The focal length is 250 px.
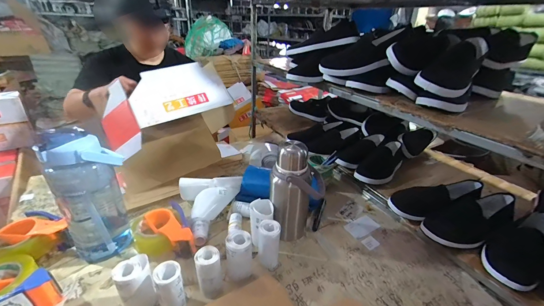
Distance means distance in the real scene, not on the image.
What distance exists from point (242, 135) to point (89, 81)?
97.6 cm

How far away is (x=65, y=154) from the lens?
0.444 meters

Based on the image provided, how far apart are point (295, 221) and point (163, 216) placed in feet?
1.094

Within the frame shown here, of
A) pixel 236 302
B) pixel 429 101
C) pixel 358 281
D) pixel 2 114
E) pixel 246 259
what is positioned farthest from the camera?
pixel 2 114

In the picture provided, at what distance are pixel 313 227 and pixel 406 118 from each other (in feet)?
1.229

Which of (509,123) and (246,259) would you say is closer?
(246,259)

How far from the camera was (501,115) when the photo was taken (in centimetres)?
61.9

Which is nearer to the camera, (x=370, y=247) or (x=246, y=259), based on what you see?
(x=246, y=259)

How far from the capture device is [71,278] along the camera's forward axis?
0.508 meters

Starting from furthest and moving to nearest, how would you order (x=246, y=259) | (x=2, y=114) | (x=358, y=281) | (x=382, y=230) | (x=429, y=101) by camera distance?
(x=2, y=114)
(x=382, y=230)
(x=429, y=101)
(x=358, y=281)
(x=246, y=259)

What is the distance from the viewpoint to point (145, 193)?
0.730m

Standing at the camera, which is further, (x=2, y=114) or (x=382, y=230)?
(x=2, y=114)

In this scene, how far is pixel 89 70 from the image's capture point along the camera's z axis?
1033mm

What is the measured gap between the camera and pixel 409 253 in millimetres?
623

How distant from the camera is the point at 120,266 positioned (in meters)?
0.429

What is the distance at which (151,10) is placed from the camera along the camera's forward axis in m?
0.977

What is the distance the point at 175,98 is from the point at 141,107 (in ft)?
0.336

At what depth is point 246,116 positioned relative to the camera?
6.618 ft

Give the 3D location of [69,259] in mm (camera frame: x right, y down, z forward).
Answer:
(-446, 235, 550)

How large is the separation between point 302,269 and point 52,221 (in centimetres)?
57.9

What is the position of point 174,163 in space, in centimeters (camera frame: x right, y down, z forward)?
(-31.4, 3.4, 80.8)

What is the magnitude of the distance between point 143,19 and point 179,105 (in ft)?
1.612

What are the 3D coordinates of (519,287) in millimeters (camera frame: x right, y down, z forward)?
(487, 264, 492)
